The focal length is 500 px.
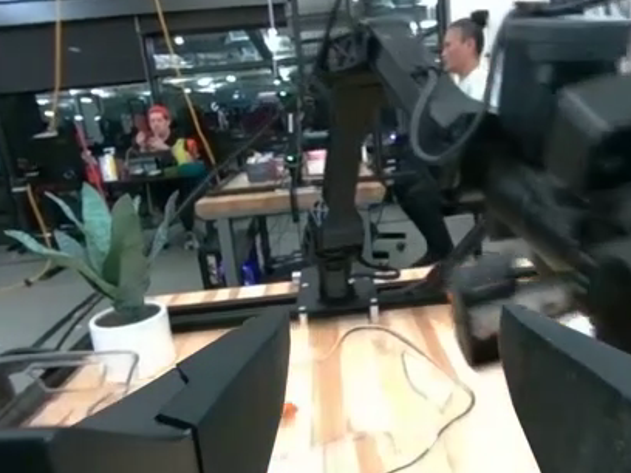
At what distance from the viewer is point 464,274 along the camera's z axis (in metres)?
0.242

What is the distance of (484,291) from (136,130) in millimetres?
4101

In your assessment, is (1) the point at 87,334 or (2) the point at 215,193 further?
(2) the point at 215,193

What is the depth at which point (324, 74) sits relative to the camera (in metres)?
0.535

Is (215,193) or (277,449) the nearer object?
(277,449)

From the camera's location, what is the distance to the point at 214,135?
4073 millimetres

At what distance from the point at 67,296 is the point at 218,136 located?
162.5 cm

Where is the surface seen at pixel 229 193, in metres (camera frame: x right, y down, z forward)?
(-0.356, -0.178, 2.136)

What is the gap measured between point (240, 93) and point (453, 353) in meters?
3.754

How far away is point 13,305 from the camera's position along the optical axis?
356.0 cm

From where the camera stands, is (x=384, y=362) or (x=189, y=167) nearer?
(x=384, y=362)

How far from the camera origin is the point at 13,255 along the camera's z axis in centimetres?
442.5

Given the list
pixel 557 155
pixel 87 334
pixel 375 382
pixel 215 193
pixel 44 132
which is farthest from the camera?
pixel 44 132

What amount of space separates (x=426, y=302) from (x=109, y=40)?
3908 mm

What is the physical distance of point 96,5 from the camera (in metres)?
3.851

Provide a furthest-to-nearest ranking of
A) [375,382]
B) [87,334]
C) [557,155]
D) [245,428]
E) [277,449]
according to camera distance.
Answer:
[87,334] → [375,382] → [277,449] → [557,155] → [245,428]

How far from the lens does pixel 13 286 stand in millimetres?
3990

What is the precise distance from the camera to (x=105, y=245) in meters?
0.618

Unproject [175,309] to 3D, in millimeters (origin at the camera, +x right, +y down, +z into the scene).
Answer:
(-225, 119, 826)

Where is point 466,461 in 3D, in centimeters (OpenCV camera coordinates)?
(13.3, 19.8, 42.8)

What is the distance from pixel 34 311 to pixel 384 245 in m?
2.394

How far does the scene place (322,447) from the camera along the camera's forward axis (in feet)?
1.551

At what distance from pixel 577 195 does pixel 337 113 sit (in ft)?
1.248
